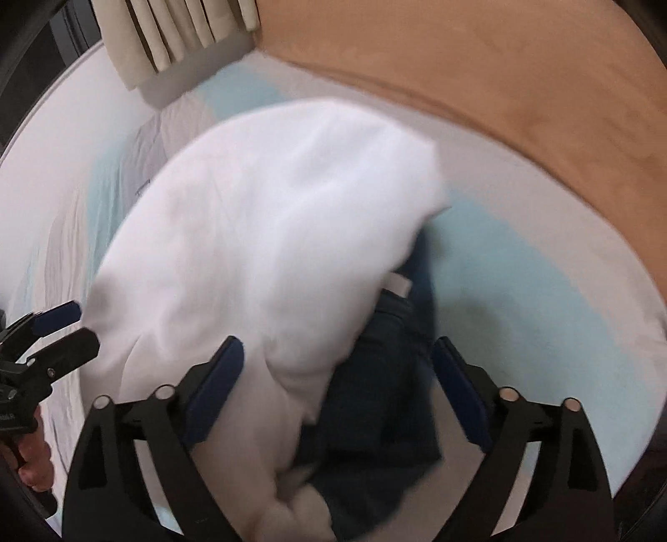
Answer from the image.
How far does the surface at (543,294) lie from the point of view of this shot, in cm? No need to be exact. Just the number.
14
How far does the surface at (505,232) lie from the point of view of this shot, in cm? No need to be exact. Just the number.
17
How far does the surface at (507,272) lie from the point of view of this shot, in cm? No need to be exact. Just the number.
16
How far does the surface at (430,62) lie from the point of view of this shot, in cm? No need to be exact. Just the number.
24
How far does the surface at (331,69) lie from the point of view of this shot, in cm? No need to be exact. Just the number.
42
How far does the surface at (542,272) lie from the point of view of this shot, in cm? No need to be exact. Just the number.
15
